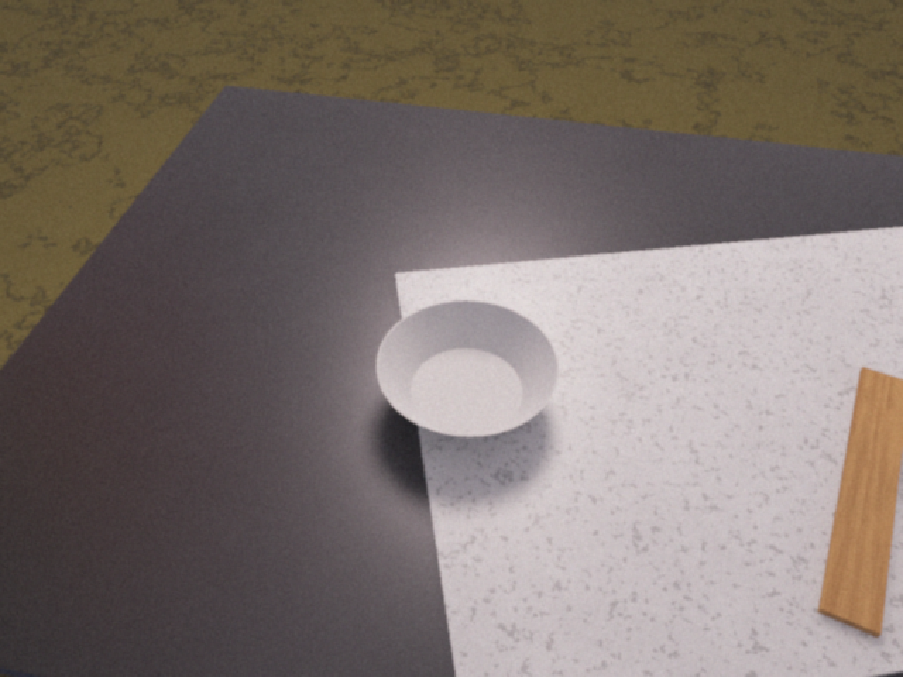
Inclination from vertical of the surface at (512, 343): 37 deg
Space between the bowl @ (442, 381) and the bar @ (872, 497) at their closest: 17 cm
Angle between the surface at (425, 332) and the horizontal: 53 deg
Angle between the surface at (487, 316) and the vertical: 36 deg
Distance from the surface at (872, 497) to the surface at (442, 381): 26 cm
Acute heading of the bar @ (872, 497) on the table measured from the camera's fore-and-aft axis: 26 deg
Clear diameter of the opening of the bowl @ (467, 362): 11 cm
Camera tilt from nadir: 44 deg
